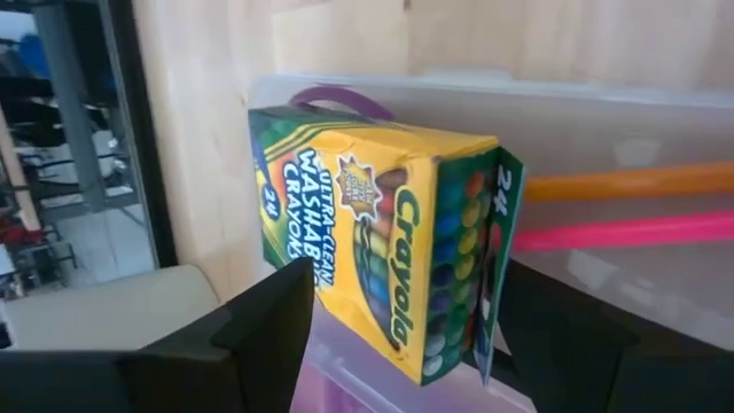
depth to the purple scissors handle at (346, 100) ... 17.2 cm
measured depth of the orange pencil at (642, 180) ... 10.9 cm
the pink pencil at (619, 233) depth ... 11.3 cm
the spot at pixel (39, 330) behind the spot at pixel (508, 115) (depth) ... 12.7 cm
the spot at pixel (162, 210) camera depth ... 37.6 cm
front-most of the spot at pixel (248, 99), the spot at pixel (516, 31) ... the spot at pixel (516, 31)
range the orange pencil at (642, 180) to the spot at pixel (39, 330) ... 36.2 cm
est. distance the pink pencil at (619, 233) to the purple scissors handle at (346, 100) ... 12.0 cm
